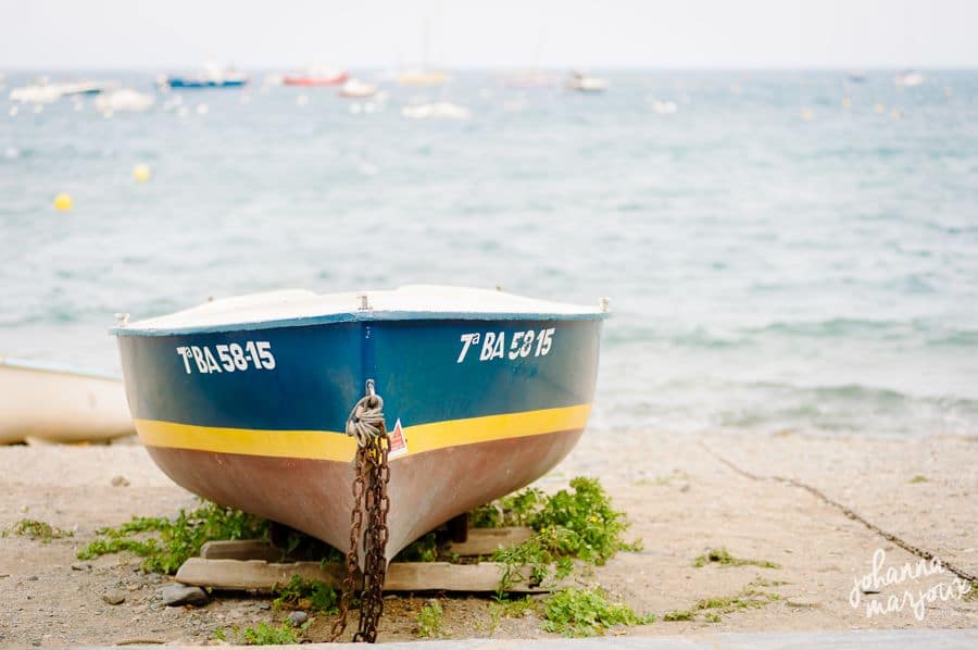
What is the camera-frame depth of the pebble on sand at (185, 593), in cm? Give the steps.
Opposite edges: (160, 595), (208, 595)
Physical size parallel to the image plane ≈ 24.5 cm
Size in the image = 208 − 160 = 48 px
Focal length ≈ 1050 px
Depth = focal length × physical size ÷ size in the image = 1050 × 24.5 ÷ 48 = 535.9 cm
